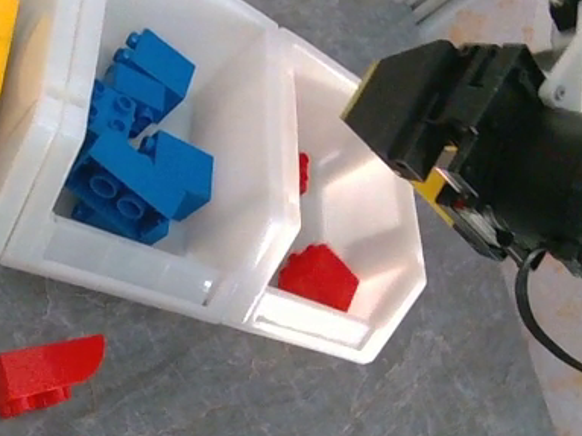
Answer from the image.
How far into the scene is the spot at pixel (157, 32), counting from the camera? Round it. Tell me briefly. The z-distance from the camera to the spot at pixel (157, 32) is 36 centimetres.
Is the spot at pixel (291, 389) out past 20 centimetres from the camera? Yes.
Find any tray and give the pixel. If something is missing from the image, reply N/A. (328, 330)
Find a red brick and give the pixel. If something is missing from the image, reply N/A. (43, 372)
